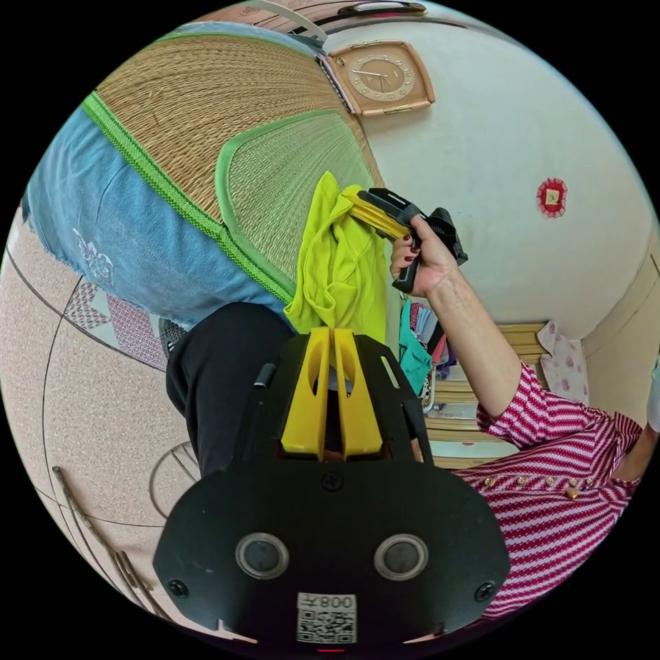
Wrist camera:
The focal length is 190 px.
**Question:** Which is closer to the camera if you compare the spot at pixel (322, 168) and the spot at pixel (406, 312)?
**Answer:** spot at pixel (322, 168)

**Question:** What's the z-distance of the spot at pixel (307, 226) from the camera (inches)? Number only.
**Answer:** 10.4

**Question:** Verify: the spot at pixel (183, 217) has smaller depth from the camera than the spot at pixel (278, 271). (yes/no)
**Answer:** Yes

